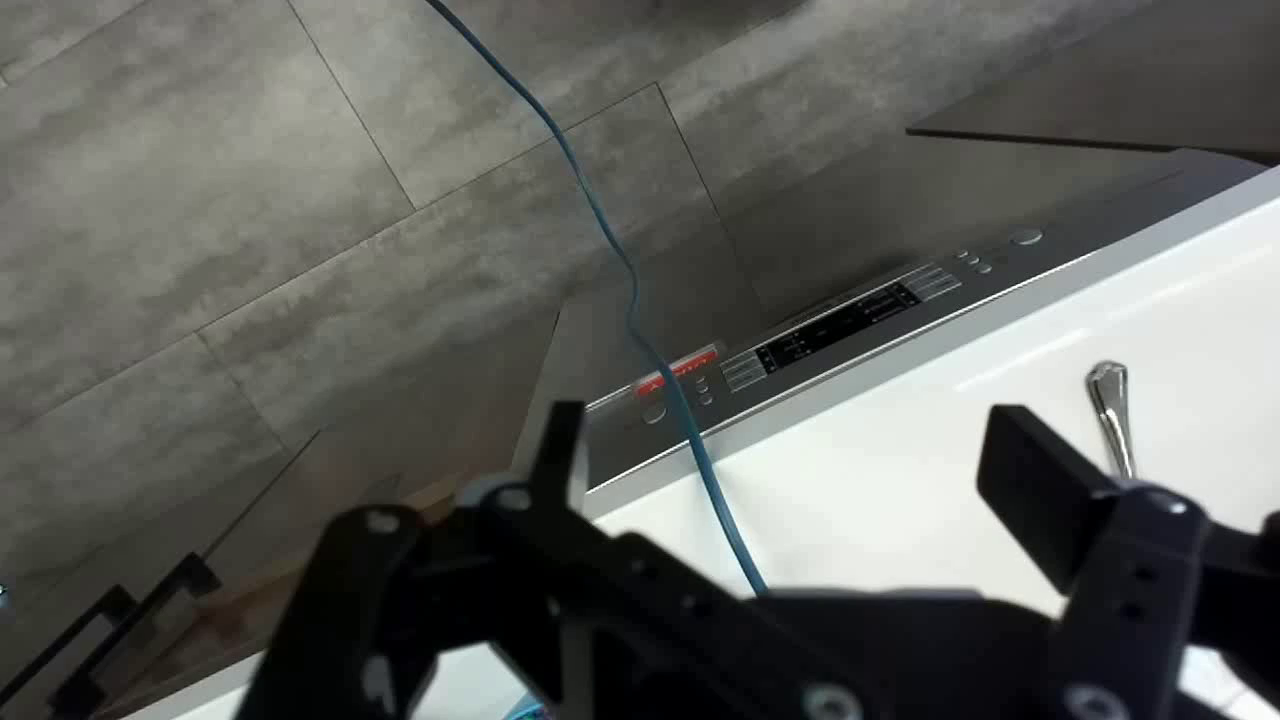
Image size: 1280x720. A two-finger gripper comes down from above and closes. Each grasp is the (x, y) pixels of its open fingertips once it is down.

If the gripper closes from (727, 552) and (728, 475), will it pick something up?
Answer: No

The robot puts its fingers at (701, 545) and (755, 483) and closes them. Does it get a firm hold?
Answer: Yes

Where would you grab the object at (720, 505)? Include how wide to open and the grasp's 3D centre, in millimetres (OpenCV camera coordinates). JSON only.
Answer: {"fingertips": [[707, 523], [749, 506]], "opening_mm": 29, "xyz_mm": [53, 98, 471]}

